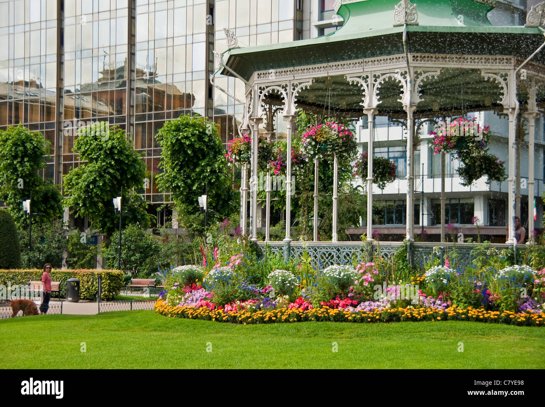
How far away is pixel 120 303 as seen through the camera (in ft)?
81.7

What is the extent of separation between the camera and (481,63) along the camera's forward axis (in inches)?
628

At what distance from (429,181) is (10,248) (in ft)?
107

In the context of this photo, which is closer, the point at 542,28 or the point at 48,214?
the point at 542,28

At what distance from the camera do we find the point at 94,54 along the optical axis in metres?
59.7

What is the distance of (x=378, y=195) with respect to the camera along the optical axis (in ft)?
171

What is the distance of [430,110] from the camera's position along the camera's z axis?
21.4 metres

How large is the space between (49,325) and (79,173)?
2862 cm

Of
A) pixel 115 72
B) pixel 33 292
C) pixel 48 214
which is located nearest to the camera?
pixel 33 292

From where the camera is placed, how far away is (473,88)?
754 inches

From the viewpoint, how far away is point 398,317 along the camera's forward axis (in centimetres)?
1402

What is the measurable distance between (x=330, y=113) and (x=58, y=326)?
10682mm

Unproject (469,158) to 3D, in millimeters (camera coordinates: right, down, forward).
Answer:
(5246, -1199, 17828)

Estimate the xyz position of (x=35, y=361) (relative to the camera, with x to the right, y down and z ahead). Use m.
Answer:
(-3.91, 2.60, 11.03)

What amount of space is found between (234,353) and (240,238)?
6.47 metres

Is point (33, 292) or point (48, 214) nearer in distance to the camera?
point (33, 292)

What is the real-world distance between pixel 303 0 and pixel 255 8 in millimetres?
3986

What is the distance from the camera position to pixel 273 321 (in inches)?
577

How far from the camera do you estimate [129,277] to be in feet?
116

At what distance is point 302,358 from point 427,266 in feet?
17.8

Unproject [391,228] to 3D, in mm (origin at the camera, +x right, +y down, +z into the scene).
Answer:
(8997, 1913, 50562)
